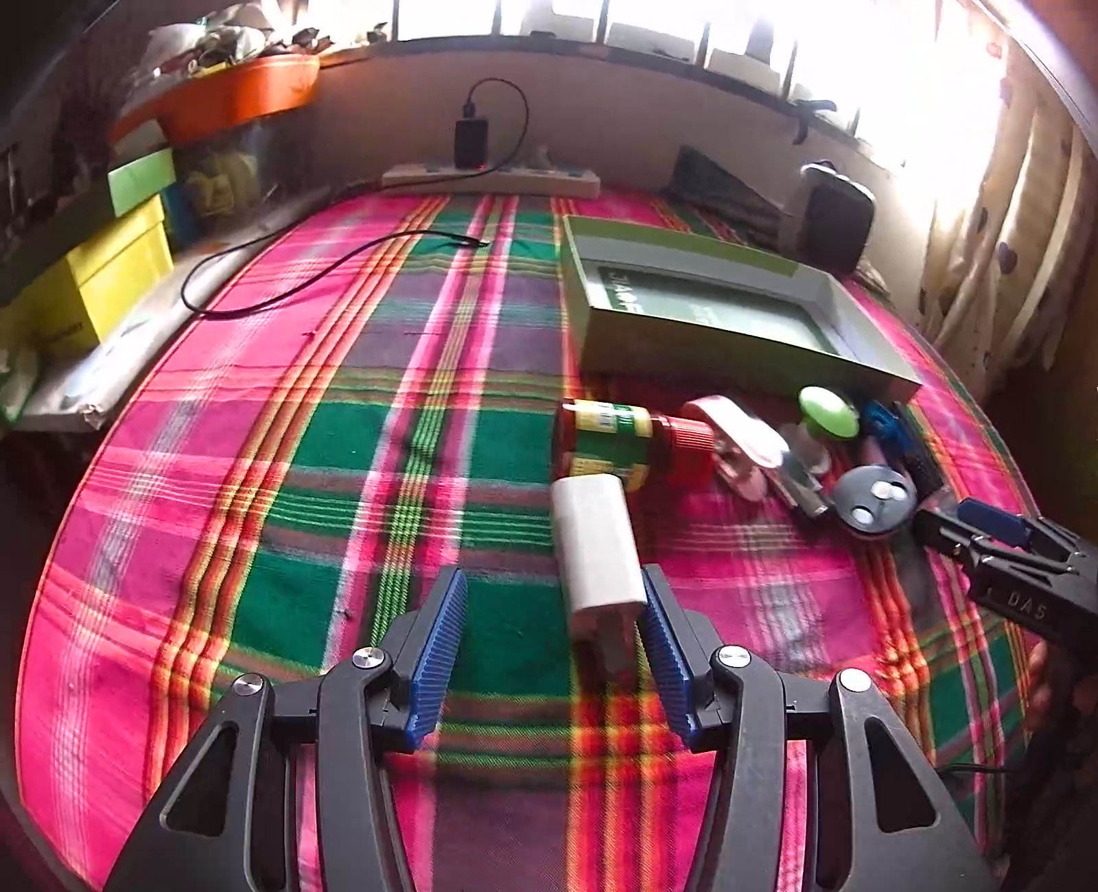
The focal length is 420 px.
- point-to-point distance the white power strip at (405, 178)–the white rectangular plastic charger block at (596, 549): 19 inches
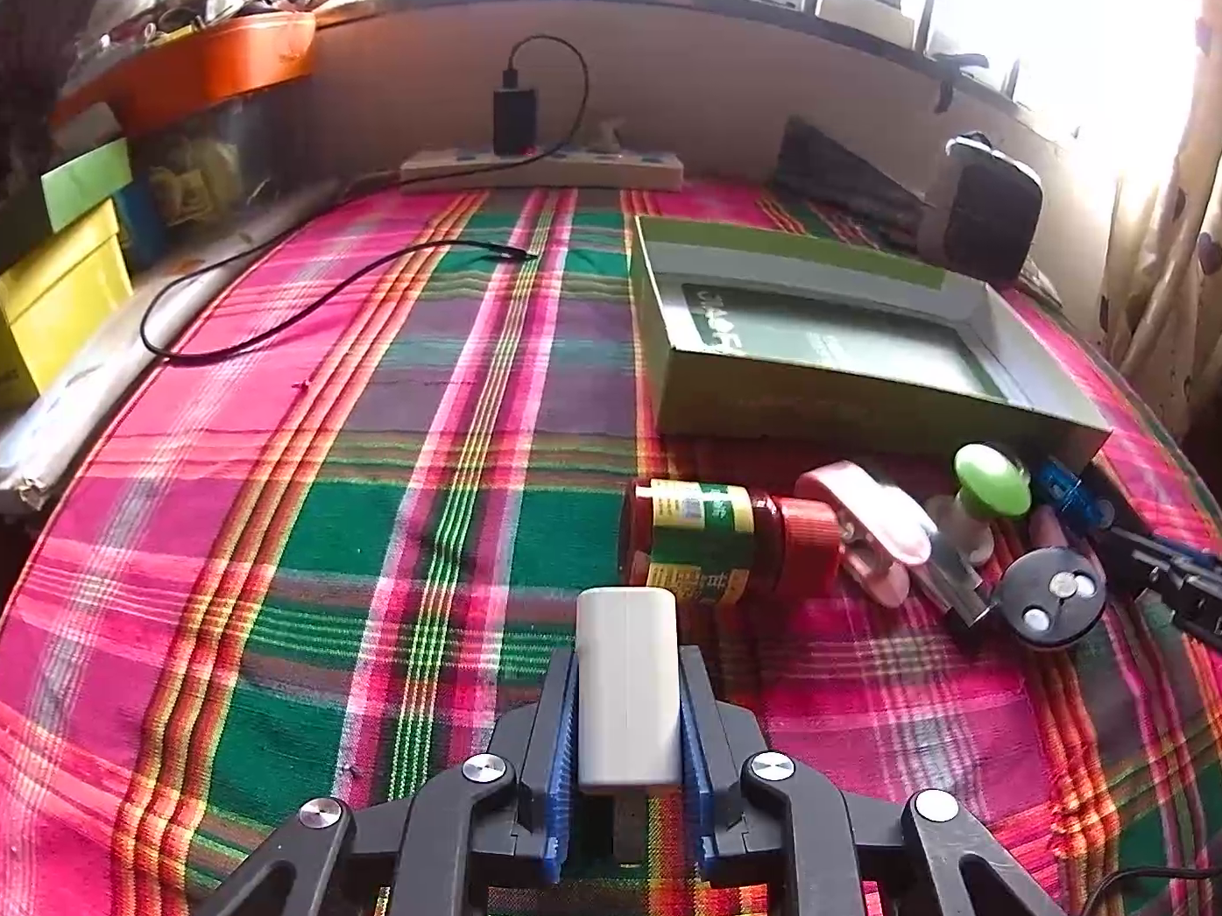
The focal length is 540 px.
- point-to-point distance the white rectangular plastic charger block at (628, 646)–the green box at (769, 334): 8 inches
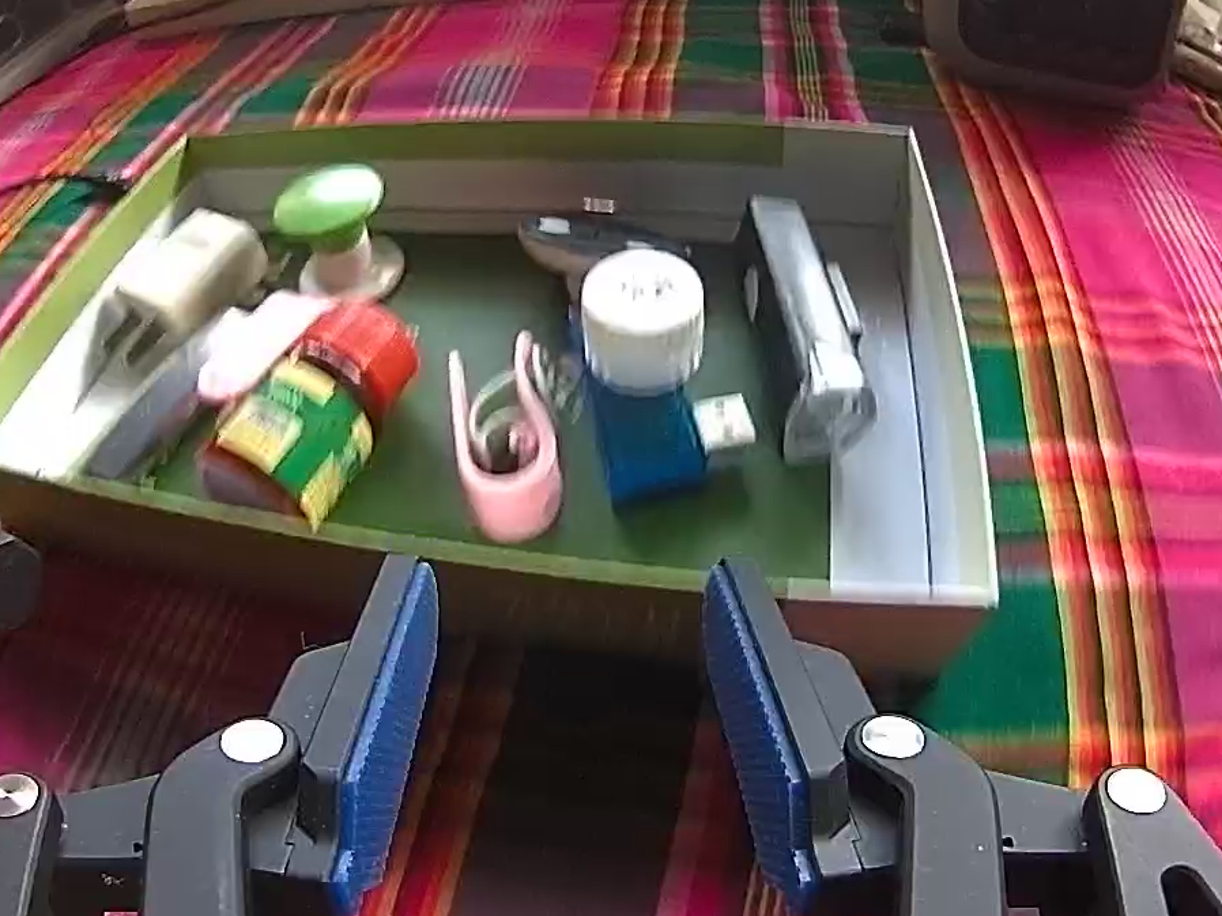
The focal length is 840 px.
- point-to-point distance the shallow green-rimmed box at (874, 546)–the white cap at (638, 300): 3 inches
